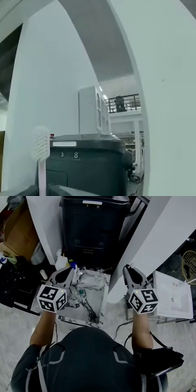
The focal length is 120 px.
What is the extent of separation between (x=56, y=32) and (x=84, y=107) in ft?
3.987

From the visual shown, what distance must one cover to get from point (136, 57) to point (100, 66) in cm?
546.6

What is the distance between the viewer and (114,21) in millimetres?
3810

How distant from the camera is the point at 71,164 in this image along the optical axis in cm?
56.4

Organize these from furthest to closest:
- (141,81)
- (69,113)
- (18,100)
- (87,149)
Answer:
(69,113), (18,100), (87,149), (141,81)

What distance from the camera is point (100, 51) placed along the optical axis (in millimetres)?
4878

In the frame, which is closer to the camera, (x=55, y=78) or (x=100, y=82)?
(x=55, y=78)

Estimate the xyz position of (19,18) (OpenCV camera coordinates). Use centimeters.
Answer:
(-79.7, -98.1, 114.2)

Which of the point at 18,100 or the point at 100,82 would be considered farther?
the point at 100,82

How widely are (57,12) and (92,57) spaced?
3.044m

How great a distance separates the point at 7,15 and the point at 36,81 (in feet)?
2.984

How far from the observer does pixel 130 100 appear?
6489 millimetres

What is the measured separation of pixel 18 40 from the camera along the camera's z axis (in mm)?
1490

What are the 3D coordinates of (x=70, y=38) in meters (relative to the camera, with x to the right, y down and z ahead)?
(-0.452, -1.150, 2.312)

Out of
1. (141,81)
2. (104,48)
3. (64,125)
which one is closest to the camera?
(141,81)

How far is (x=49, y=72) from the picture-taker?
1311 millimetres

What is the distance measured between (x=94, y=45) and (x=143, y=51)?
14.991 ft

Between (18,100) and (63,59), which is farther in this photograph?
(63,59)

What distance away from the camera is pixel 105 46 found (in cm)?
466.3

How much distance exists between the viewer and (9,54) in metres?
1.598

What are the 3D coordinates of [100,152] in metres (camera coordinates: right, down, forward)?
(0.022, 0.258, 0.579)

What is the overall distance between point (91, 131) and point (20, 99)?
44.68 inches

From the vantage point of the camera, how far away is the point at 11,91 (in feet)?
2.656
